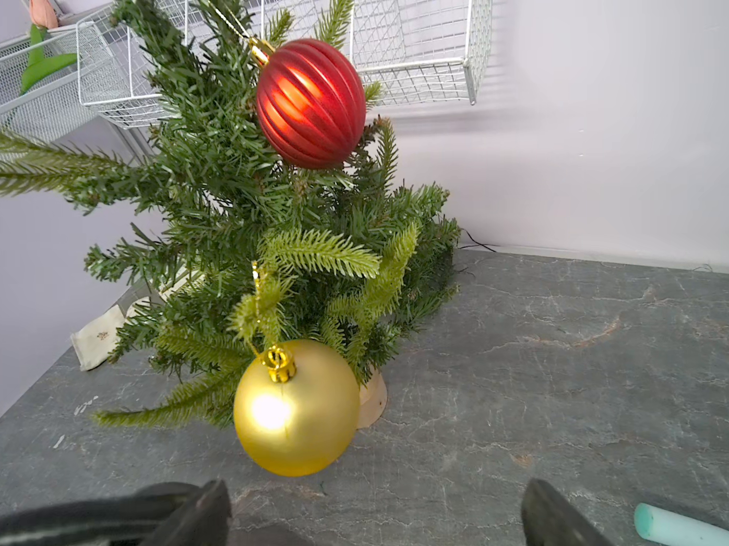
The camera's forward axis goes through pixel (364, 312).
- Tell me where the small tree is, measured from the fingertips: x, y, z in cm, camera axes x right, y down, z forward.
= (-4.0, -7.8, 10.4)
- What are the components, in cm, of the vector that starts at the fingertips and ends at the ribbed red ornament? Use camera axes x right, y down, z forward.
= (-2.9, -14.0, 7.0)
